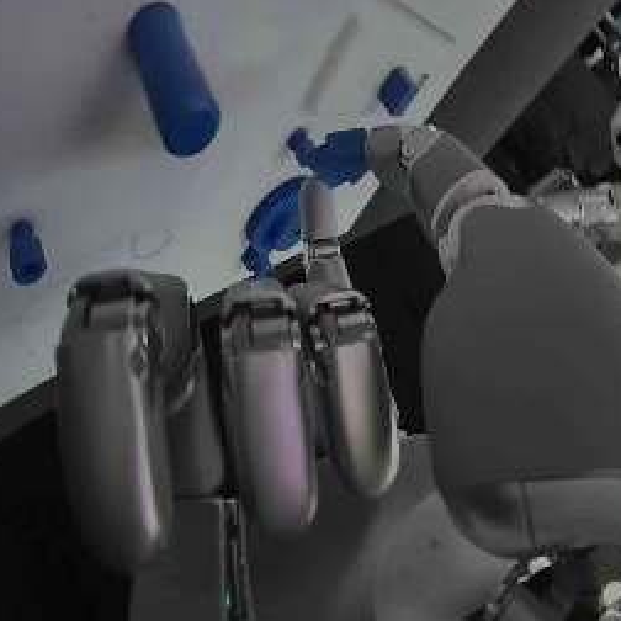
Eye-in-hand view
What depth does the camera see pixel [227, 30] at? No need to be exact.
4 in.

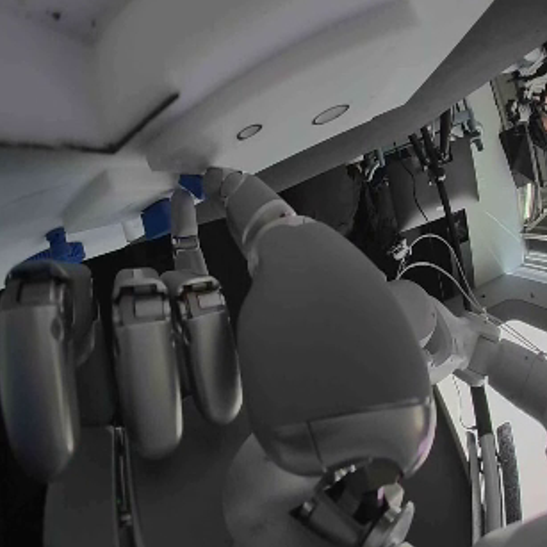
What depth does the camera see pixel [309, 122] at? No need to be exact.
5 in.

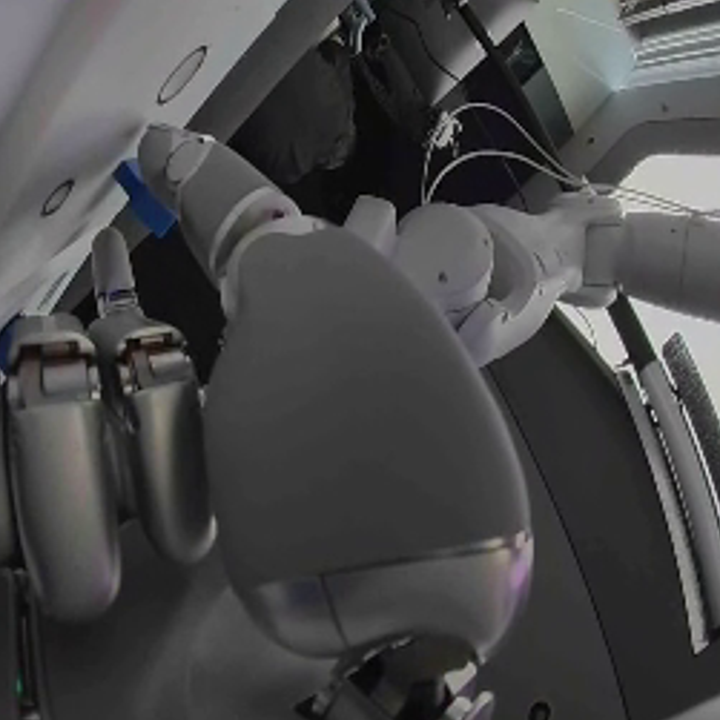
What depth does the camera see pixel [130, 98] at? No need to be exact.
3 in.

